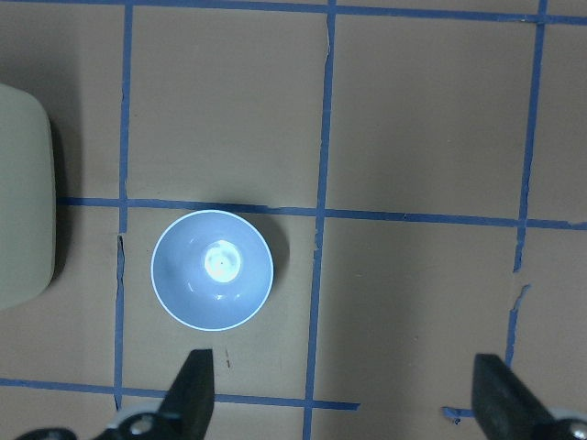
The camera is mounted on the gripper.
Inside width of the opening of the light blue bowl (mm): 126 millimeters
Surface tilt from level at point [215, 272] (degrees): 0 degrees
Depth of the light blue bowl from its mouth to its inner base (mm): 47 millimeters
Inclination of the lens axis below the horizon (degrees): 85 degrees
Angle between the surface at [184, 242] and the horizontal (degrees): 50 degrees
